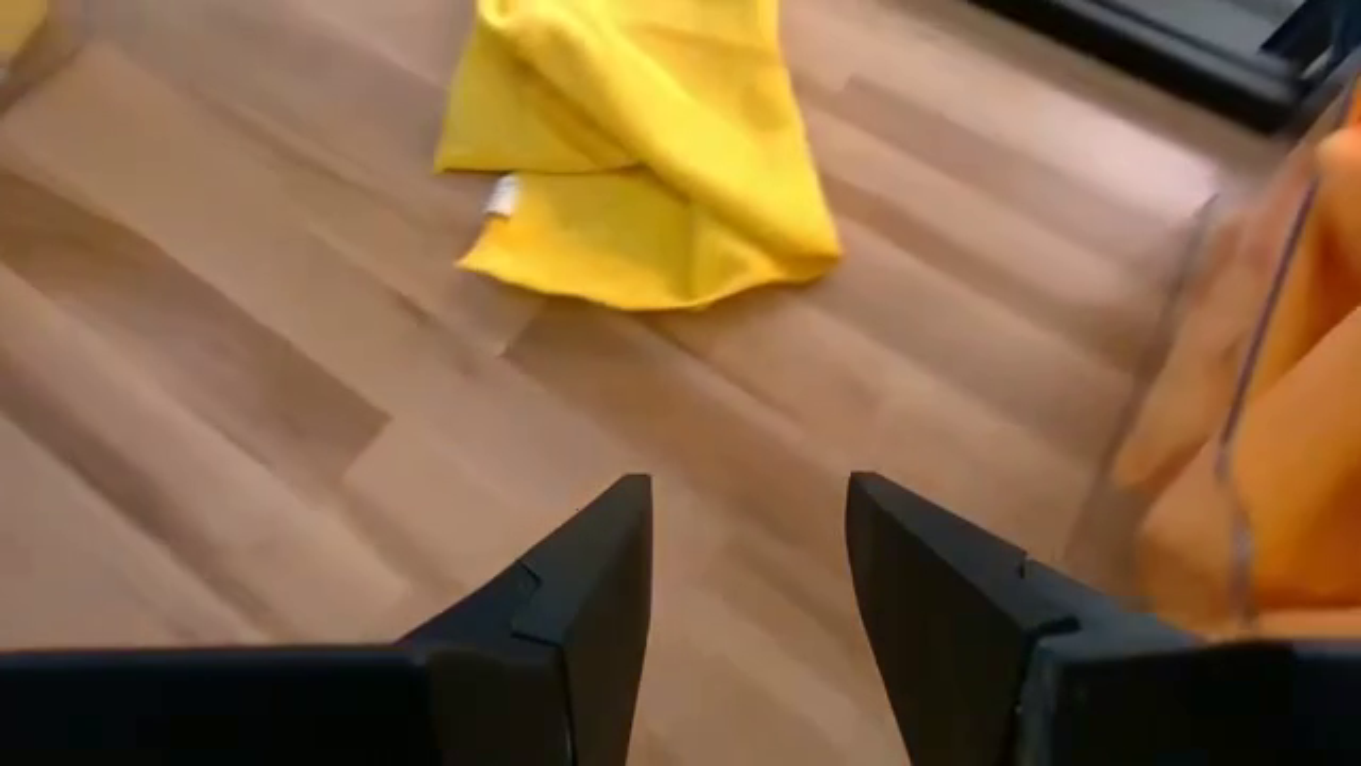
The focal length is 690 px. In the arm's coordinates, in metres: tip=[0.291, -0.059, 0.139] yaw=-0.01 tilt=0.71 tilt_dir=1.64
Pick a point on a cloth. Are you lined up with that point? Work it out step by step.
Cloth: pixel (1249, 533)
Where the gripper would land if lowered straight down: (748, 577)
Error right in the picture ≈ 0.135 m
Error up in the picture ≈ 0.006 m
Picture right, in the arm's axes = (cos(yaw), sin(yaw)) = (cos(-0.01), sin(-0.01)) = (1.000, -0.010)
Picture up, in the arm's axes = (-sin(yaw), cos(yaw)) = (0.010, 1.000)
Move = error right × picture right + error up × picture up = 0.135 × (1.000, -0.010) + 0.006 × (0.010, 1.000) = (0.135, 0.005) m
Goal = tip + move = (0.291, -0.059) + (0.135, 0.005) = (0.426, -0.054) m
Length of the move = √(0.135² + 0.005²) = 0.135 m
Lined up (within 0.02 m)? 0.135 ≥ 0.02, so no
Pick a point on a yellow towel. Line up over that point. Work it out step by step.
Yellow towel: pixel (622, 96)
Where the gripper would land if lowered straight down: (748, 577)
Error right in the picture ≈ -0.049 m
Error up in the picture ≈ 0.187 m
Picture right, in the arm's axes = (cos(yaw), sin(yaw)) = (cos(-0.01), sin(-0.01)) = (1.000, -0.010)
Picture up, in the arm's axes = (-sin(yaw), cos(yaw)) = (0.010, 1.000)
Move = error right × picture right + error up × picture up = -0.049 × (1.000, -0.010) + 0.187 × (0.010, 1.000) = (-0.047, 0.187) m
Goal = tip + move = (0.291, -0.059) + (-0.047, 0.187) = (0.244, 0.128) m
Length of the move = √((-0.047)² + 0.187²) = 0.193 m
Lined up already (within 0.02 m)? 0.193 ≥ 0.02, so no
